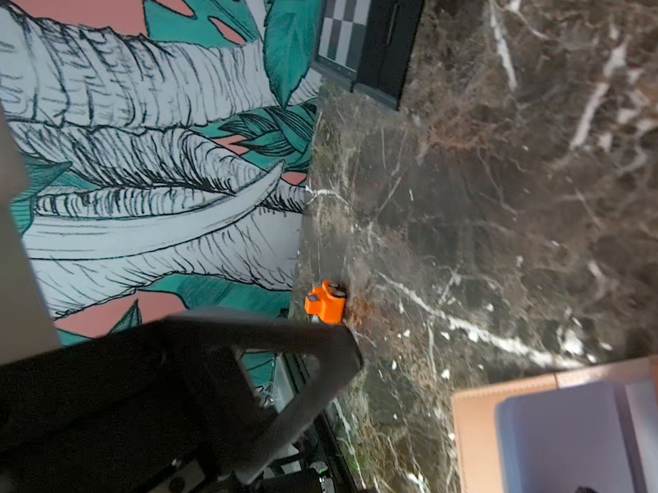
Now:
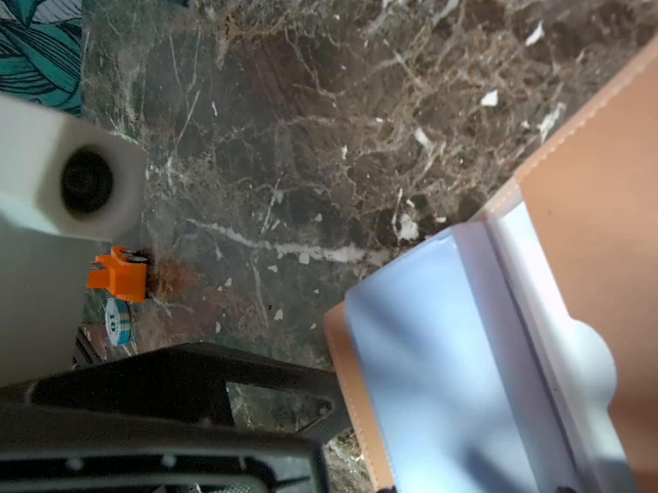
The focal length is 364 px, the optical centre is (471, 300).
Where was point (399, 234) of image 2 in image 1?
[563, 345]
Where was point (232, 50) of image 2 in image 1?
[431, 152]
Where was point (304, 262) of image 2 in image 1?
[473, 339]
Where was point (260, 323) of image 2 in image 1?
[429, 375]
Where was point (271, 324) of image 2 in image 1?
[438, 379]
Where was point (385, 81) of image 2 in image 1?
[564, 212]
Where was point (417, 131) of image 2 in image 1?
[591, 263]
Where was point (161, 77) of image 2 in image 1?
[371, 159]
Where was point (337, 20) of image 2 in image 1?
[525, 150]
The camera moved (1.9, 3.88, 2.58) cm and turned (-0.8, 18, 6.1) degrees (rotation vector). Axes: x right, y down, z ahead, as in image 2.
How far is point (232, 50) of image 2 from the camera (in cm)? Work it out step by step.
Same point in image 1: (431, 152)
Lens distortion: small, but non-square pixels can throw off triangulation
Depth by eye ≈ 20.0 cm
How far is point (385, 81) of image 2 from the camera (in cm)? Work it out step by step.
Same point in image 1: (564, 212)
Lens distortion: small, but non-square pixels can throw off triangulation
Depth by eye ≈ 14.1 cm
